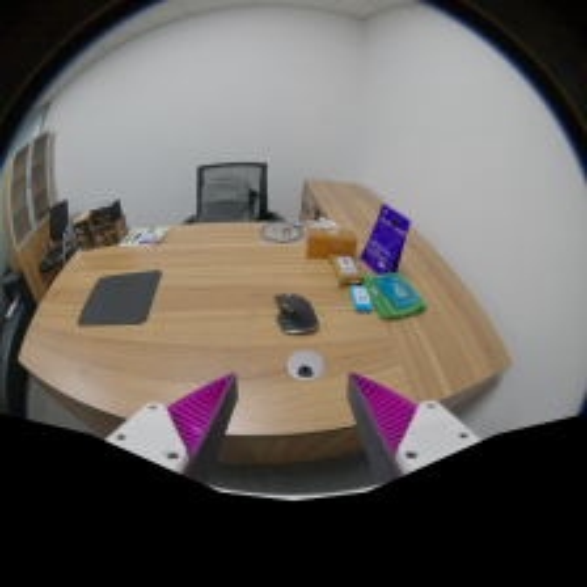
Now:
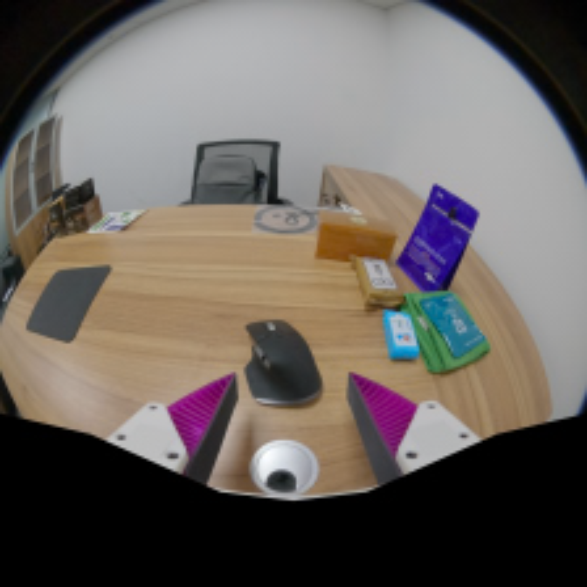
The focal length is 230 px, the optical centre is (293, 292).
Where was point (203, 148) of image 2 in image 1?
[202, 170]
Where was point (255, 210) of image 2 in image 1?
[259, 227]
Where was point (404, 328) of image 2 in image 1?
[363, 294]
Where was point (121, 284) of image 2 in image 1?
[176, 282]
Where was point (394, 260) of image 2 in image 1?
[358, 256]
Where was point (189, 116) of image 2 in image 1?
[182, 136]
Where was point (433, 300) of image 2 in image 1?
[383, 278]
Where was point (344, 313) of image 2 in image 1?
[326, 288]
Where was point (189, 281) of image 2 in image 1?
[229, 277]
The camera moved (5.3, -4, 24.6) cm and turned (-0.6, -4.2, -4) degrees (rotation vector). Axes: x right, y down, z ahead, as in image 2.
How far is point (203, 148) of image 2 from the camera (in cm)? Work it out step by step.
Same point in image 1: (202, 170)
Lens distortion: too large to triangulate
Depth by eye ≈ 92.3 cm
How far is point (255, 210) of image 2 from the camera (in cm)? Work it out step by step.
Same point in image 1: (259, 227)
Lens distortion: small
Without the rotation = (259, 227) rotated by (0.6, 4.2, 4) degrees = (281, 223)
Disparity in x = 281 - 255 = 26 px
Pixels from centre = 281 - 293 = -12 px
Depth = (focal length · move right - pixels from centre · move ahead) / disparity = (230 · 5.3 - (-12) · 24.6) / 26 = (1219 - (-295.2)) / 26 = 1514.2 / 26 = 58.2 cm
